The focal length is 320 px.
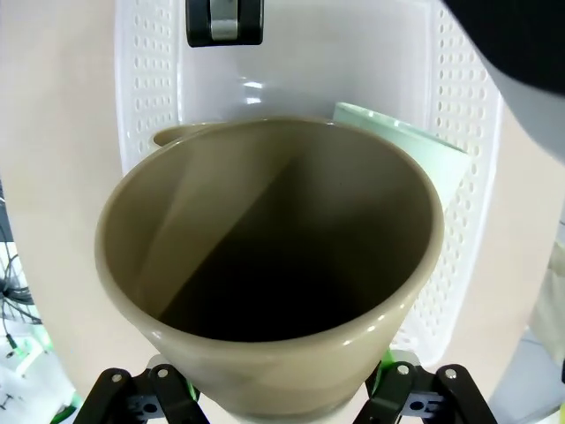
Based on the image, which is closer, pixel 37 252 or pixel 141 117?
pixel 141 117

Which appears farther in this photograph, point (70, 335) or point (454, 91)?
point (70, 335)

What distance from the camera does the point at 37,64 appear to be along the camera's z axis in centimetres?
18.9

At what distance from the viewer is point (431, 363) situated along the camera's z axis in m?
0.217

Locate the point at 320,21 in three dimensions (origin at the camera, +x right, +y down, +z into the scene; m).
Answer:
(0.026, -0.142, 0.195)

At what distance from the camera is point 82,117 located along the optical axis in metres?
0.210

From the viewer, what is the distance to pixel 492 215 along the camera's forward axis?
25.4 centimetres

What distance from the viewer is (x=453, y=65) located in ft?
0.614

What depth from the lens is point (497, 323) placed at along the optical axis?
304 mm

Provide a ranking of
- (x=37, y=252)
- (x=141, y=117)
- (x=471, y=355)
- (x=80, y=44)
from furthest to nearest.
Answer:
(x=471, y=355) > (x=37, y=252) > (x=80, y=44) > (x=141, y=117)

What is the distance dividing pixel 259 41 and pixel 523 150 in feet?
0.869

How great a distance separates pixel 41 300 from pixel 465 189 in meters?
0.406

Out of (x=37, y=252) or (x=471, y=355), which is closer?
(x=37, y=252)

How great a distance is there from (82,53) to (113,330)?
0.261 metres

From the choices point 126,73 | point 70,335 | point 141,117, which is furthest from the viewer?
point 70,335

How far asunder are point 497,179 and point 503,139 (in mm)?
37

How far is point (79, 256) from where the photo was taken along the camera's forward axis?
0.253 metres

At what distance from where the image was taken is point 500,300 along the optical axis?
0.956 feet

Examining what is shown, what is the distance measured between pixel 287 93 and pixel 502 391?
2.072 metres

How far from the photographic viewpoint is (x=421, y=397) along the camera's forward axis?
84 millimetres

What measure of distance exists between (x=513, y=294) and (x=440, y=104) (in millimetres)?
235

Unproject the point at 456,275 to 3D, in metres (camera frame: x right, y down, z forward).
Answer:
(0.120, 0.036, 0.198)

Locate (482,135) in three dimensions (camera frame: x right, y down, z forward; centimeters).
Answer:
(12.2, -5.3, 16.6)
